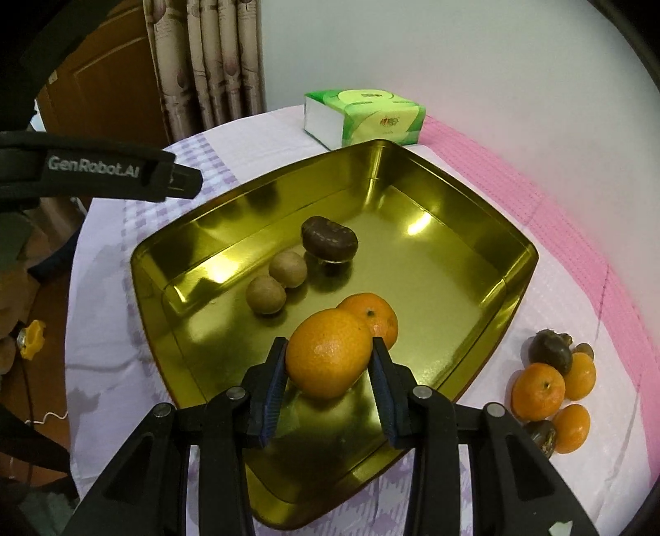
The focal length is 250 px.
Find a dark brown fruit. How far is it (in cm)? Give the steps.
Location: (328, 240)
Endpoints: (301, 228), (355, 252)
Apparent span = √((355 - 301)² + (252 - 228)²) = 59 px
Real span ≈ 3.9 cm
Depth = focal length × real span / apparent span = 250 × 3.9 / 59 = 16.5 cm
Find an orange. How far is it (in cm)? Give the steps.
Location: (328, 350)
Endpoints: (298, 387), (357, 317)
Apparent span = √((357 - 298)² + (387 - 317)²) = 92 px
Real span ≈ 3.9 cm
Depth = focal length × real span / apparent span = 250 × 3.9 / 92 = 10.6 cm
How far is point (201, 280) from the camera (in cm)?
17.3
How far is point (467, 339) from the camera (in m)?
0.157
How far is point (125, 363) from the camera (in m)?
0.134
